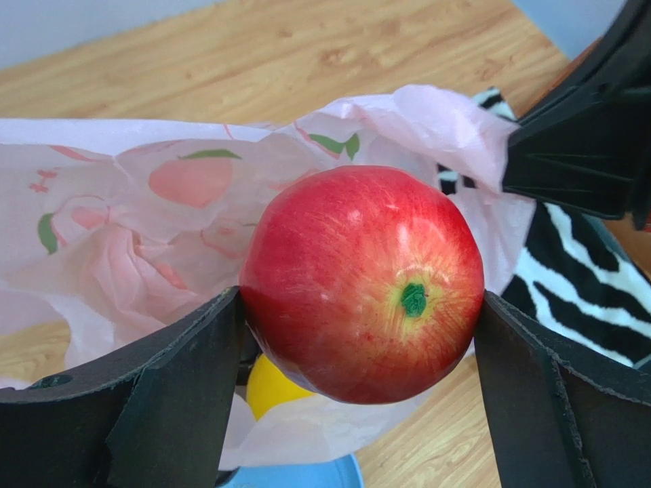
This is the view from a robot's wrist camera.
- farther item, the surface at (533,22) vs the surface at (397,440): surface at (533,22)
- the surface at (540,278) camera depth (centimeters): 48
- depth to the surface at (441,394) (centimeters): 44
